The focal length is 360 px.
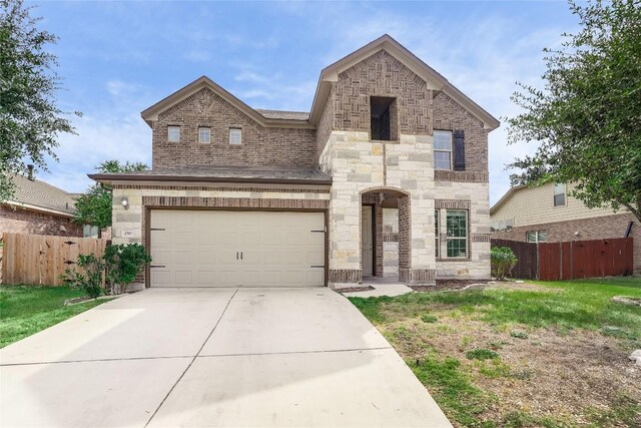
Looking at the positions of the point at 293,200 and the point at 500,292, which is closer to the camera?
the point at 500,292

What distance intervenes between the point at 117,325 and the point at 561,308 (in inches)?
361

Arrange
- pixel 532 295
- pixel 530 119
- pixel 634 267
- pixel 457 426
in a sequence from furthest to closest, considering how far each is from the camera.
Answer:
pixel 634 267 → pixel 532 295 → pixel 530 119 → pixel 457 426

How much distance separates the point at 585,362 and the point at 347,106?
28.8 feet

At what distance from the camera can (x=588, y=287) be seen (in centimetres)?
1198

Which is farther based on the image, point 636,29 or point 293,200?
point 293,200

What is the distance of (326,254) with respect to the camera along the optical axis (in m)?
11.5

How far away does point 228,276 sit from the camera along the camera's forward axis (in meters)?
11.1

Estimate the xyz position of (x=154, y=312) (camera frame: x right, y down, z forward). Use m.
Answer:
(-3.54, 2.09, 7.65)

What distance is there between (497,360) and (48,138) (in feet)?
48.7

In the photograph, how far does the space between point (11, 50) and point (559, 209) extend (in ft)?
84.1

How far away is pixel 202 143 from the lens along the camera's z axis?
14.1 meters

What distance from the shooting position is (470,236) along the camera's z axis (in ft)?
45.5

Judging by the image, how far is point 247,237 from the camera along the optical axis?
11.2m

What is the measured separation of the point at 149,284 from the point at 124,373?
6.85 m

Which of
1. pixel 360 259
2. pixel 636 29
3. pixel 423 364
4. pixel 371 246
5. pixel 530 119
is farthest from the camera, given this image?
pixel 371 246

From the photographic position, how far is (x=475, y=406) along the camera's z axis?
3.72 metres

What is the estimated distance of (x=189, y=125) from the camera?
14086mm

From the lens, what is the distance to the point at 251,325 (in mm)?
6609

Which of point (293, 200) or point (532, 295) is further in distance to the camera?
point (293, 200)

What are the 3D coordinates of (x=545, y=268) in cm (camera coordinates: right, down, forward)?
(975, 235, 1556)

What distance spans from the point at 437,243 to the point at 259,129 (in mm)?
8278

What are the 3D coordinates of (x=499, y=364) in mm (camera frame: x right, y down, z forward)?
(2382, 2002, 4781)
